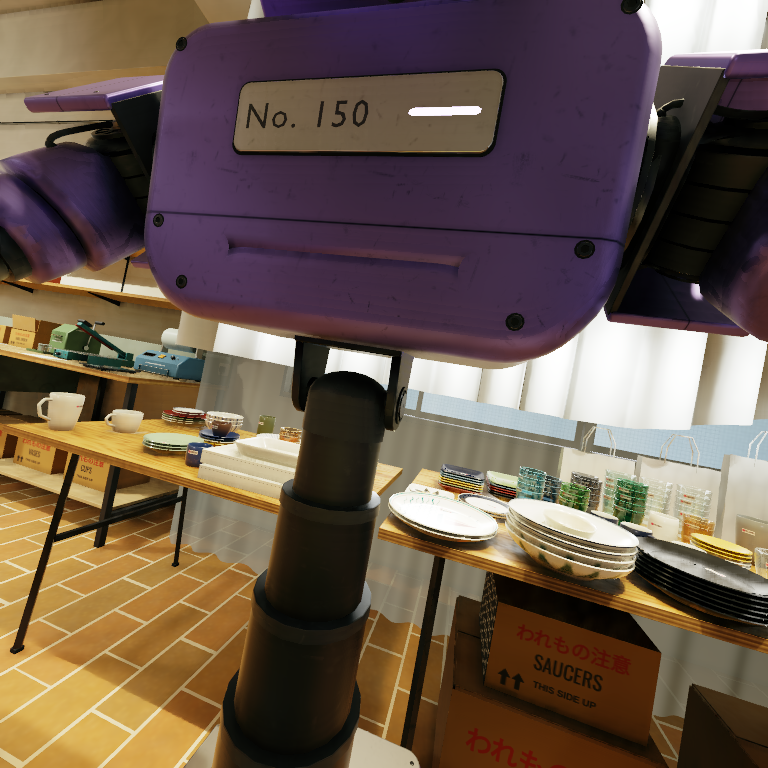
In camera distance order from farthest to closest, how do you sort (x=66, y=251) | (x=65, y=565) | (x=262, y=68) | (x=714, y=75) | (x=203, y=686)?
(x=65, y=565) > (x=203, y=686) > (x=66, y=251) > (x=262, y=68) > (x=714, y=75)

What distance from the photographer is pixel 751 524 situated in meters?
0.965

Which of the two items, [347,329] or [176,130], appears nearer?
[347,329]

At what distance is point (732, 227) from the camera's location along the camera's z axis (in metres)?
0.282

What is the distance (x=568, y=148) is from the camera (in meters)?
0.277

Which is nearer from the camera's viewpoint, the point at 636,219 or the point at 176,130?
the point at 636,219

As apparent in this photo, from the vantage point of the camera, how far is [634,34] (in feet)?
0.869

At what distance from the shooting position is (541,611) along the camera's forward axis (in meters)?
0.801

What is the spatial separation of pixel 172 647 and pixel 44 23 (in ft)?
15.764

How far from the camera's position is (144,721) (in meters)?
0.932

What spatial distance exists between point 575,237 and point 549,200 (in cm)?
3.8

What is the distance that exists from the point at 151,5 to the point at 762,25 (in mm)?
3781

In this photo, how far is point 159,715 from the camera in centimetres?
95.4

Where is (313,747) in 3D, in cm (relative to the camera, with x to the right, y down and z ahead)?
(-7.8, 40.2, 37.5)

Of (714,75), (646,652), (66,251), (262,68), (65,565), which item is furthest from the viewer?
(65,565)

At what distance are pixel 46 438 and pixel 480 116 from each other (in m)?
1.342

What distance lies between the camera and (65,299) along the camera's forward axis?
277.8 cm

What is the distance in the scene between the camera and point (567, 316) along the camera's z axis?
279 mm

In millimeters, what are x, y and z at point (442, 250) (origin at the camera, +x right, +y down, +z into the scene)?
(52, -119, 303)

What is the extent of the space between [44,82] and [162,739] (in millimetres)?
4682

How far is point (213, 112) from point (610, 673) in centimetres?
121.2

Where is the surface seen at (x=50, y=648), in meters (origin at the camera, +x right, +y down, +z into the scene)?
(-1.077, 0.854, 1.094)
